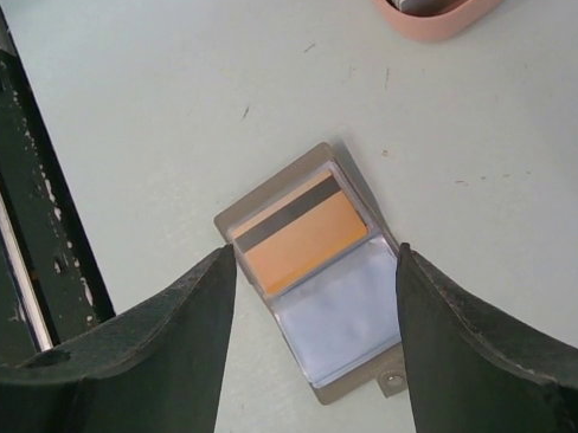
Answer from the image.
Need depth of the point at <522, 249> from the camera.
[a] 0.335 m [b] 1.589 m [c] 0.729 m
a
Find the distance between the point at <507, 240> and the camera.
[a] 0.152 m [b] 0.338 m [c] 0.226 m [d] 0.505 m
b
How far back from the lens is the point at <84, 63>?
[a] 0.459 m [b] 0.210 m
a
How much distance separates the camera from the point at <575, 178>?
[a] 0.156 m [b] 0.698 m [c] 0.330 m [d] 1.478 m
c
